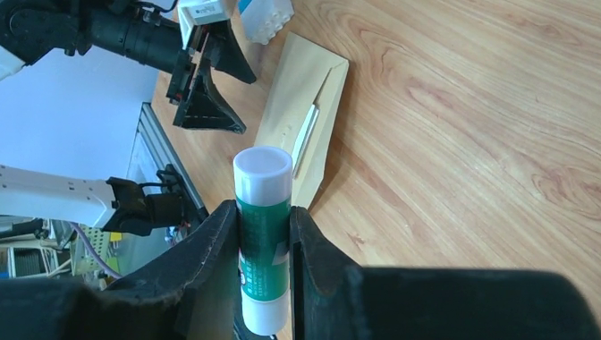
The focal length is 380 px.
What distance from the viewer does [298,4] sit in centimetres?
45.6

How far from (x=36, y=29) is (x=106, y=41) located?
63mm

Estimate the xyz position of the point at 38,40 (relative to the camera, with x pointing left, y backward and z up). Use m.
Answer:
(0.254, -0.354, 0.125)

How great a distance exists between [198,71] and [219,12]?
0.058 metres

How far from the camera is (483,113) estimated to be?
0.299 meters

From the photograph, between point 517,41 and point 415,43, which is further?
point 415,43

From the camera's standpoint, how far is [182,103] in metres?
0.406

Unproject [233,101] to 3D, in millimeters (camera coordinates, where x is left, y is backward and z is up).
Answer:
(100, -571, 102)

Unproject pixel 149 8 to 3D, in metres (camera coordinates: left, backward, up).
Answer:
(0.165, -0.408, 0.177)

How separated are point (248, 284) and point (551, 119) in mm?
236

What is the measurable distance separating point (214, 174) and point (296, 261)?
542 mm

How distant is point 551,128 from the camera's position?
0.266m

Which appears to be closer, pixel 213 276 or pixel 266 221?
pixel 213 276

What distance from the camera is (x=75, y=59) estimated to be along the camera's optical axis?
72.8 centimetres

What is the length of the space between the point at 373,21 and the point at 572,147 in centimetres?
20.4

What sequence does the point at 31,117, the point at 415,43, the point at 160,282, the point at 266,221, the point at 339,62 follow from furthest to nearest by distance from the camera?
the point at 31,117 → the point at 339,62 → the point at 415,43 → the point at 266,221 → the point at 160,282

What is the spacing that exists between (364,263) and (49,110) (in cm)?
72.6

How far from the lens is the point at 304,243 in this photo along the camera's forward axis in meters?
0.100

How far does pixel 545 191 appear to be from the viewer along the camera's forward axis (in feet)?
0.886

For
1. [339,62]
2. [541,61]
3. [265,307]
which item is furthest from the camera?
[339,62]

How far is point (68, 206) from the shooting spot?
1.755ft

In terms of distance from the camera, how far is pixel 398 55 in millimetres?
354
